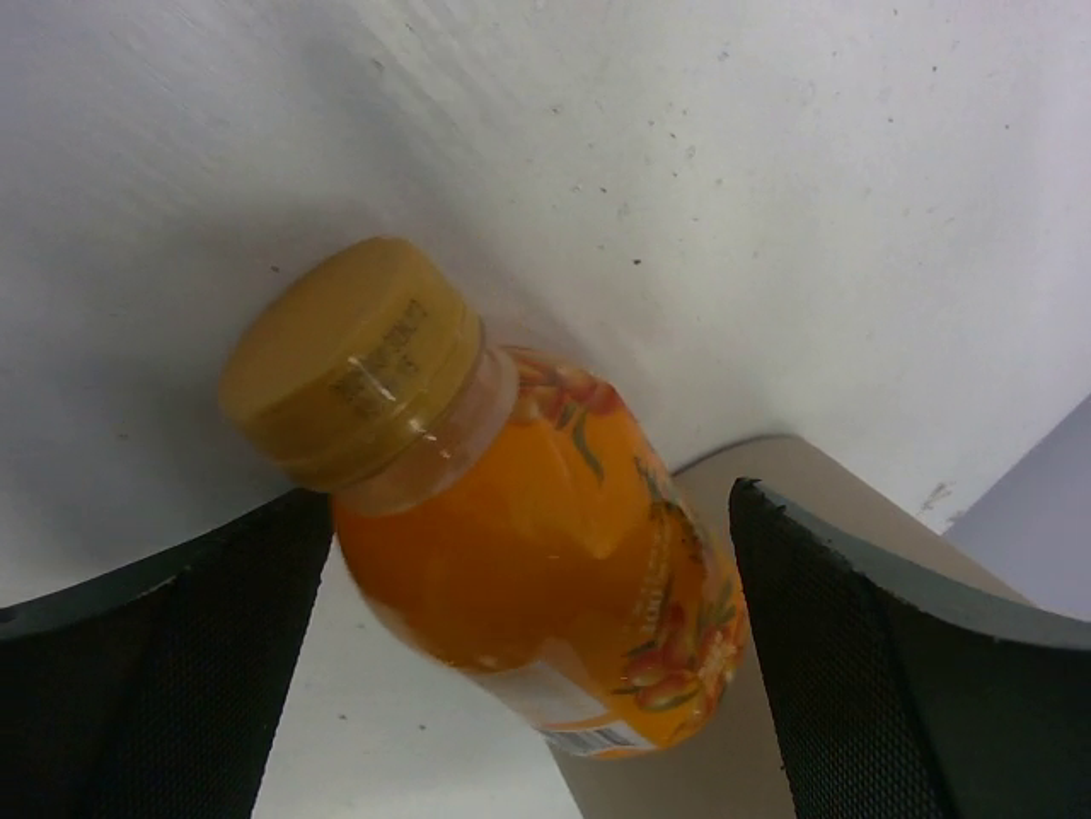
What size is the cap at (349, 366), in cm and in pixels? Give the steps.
Physical span: about 3.7 cm
Endpoints: (258, 448), (446, 279)
Span in the image = sqrt((446 - 258)^2 + (448 - 279)^2) = 253 px
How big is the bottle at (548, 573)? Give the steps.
Physical span: about 11.7 cm
Endpoints: (319, 266), (675, 743)
Span in the image = sqrt((675 - 319)^2 + (743 - 266)^2) = 595 px
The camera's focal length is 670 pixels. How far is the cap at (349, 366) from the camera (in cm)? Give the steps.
Depth = focal length * physical span / span in the image = 670 * 3.7 / 253 = 9.8 cm
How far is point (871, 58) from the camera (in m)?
0.15
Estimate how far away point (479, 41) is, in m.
0.11
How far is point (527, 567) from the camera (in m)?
0.11
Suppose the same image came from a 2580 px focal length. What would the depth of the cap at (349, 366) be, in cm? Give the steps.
Depth = focal length * physical span / span in the image = 2580 * 3.7 / 253 = 37.7 cm
